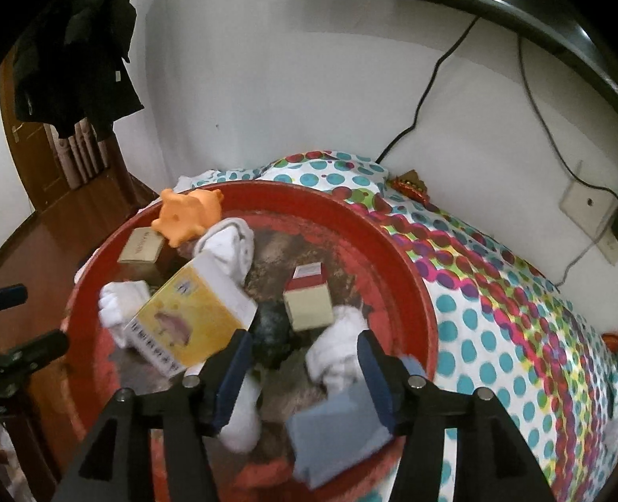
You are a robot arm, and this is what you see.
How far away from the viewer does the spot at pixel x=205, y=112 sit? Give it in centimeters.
Around 56.2 centimeters.
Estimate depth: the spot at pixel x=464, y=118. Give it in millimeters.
Around 249 millimeters.
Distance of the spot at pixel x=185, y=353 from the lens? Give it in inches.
Around 5.2 inches.
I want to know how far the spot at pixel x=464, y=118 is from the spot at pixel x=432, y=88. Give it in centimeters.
Around 6.1 centimeters.
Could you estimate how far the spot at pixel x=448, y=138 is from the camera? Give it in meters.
Around 0.283 meters.
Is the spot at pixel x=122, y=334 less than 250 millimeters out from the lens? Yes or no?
Yes.
